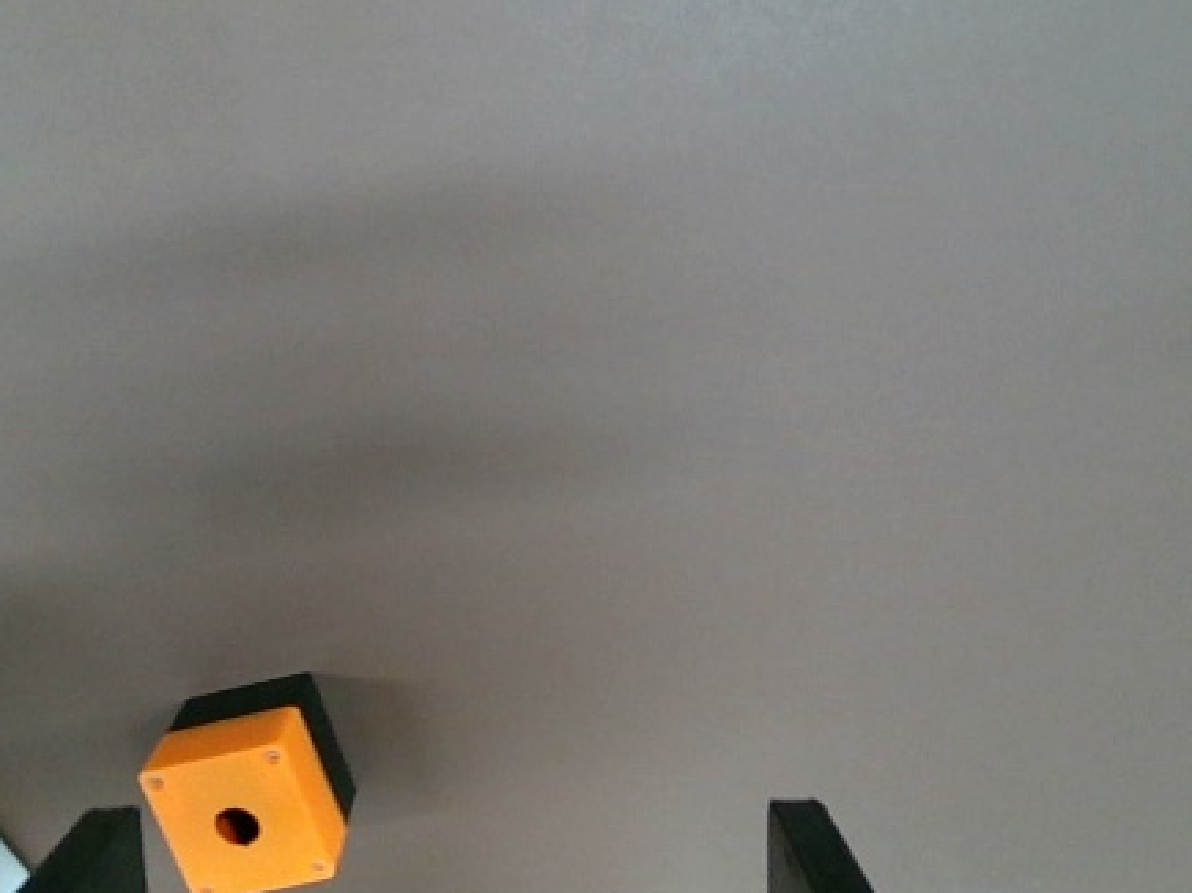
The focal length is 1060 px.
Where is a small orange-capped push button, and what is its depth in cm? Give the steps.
Location: (250, 787)
Edge pixels: (226, 690), (270, 888)
Size in pixels = √((270 − 226)² + (888 − 690)²) = 203 px
Physical size ≈ 9.7 cm
Distance from the camera = focal length × physical size ÷ size in pixels = 1060 × 9.7 ÷ 203 = 50.7 cm
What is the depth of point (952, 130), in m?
0.443
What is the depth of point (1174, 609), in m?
0.510
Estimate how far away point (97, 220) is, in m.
0.468
